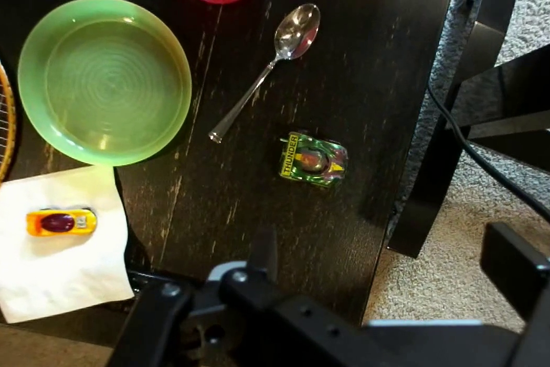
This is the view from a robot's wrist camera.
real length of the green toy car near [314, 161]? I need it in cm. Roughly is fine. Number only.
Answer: 8
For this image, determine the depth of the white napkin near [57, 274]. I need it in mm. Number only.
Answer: 454
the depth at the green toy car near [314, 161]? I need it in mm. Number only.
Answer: 433
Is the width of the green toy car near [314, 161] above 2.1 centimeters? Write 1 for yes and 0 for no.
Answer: 1
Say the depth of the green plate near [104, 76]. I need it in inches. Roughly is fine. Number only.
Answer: 18
